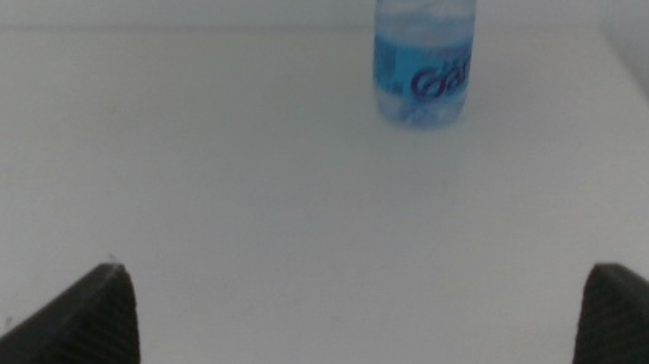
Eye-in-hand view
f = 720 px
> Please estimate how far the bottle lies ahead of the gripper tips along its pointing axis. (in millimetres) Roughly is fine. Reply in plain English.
In the pointing direction, the distance still to close between the jaws and the bottle is 341 mm.
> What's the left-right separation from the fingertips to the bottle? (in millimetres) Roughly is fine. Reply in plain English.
The side-to-side move that centers the gripper on the bottle is 58 mm to the right.
